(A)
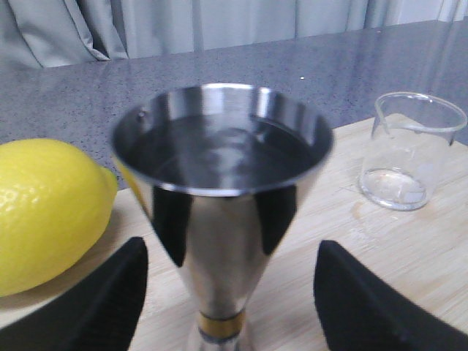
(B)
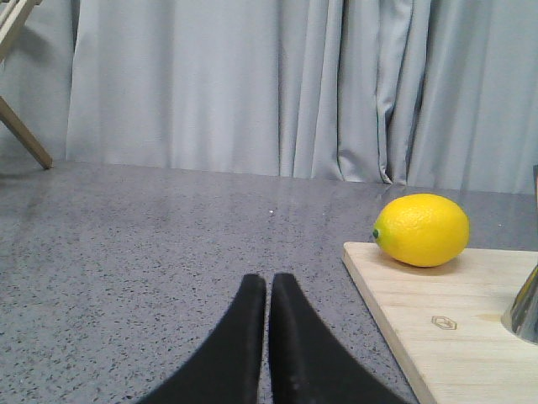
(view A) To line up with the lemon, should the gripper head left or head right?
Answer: Left.
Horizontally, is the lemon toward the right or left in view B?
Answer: Right.
